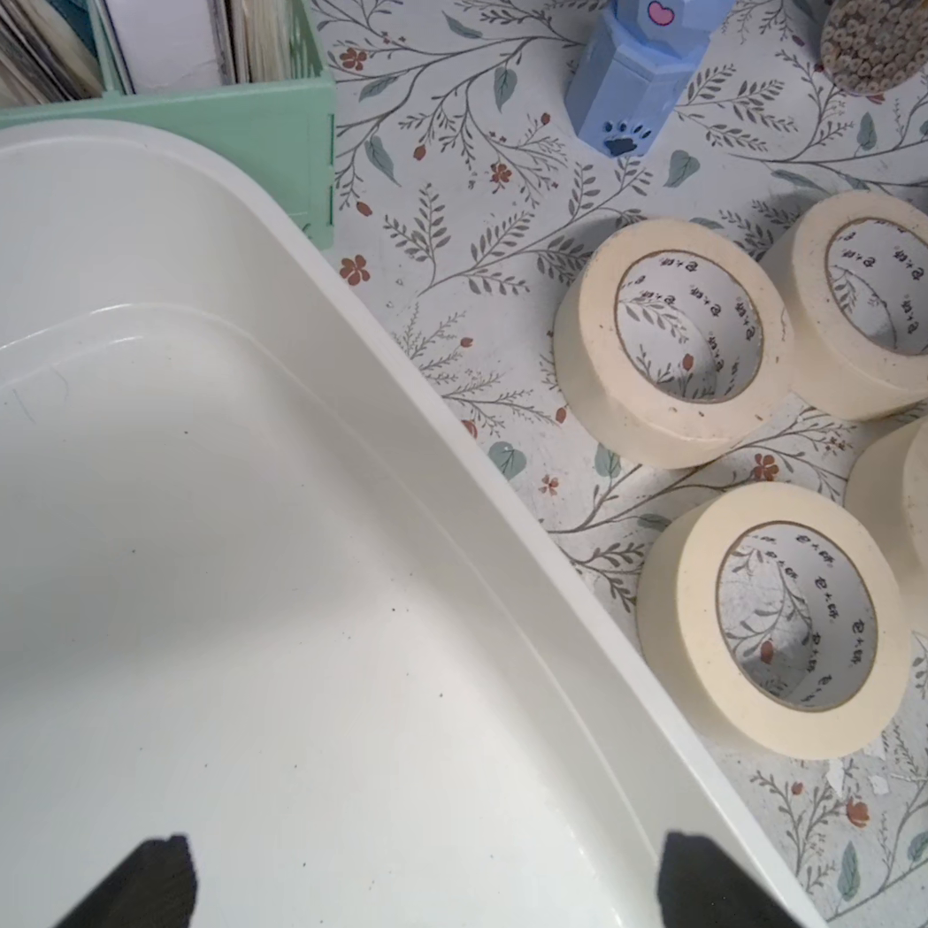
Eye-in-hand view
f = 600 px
Relative to the cream art tape roll at [670, 318], is steering to the left a move toward or away from it? away from
If the image were mistakenly rotated a full 360 degrees, which side of centre would the cream art tape roll at [670, 318] land on, left or right? right
